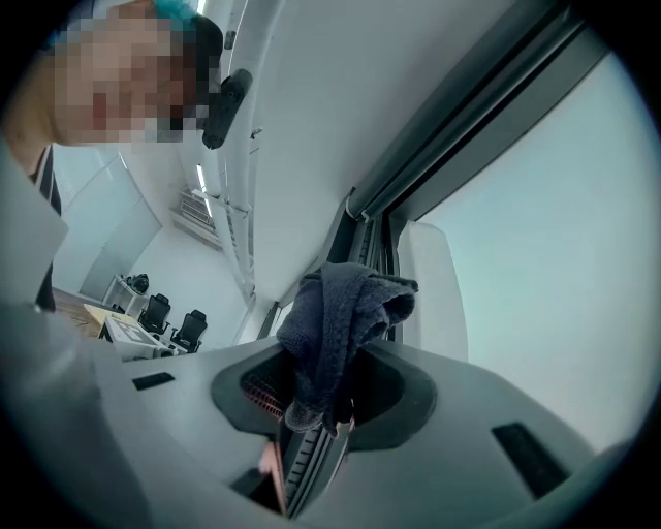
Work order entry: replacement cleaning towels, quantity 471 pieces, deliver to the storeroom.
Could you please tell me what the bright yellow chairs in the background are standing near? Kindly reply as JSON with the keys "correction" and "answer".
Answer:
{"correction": "The chairs in the background are black, not bright yellow.", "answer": "They are standing near a desk."}
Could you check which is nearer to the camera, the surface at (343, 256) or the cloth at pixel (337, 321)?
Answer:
The cloth at pixel (337, 321)
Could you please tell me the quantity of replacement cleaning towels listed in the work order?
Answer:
471 pieces
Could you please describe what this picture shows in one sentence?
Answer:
A wide-angle view of a bright indoor room shows a dark cloth held by a gripper in the foreground, with a person whose face is pixelated at the upper left and office furniture in the background.
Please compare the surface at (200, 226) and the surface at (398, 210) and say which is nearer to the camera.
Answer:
The surface at (398, 210)
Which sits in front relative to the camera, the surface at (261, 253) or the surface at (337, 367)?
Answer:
The surface at (337, 367)
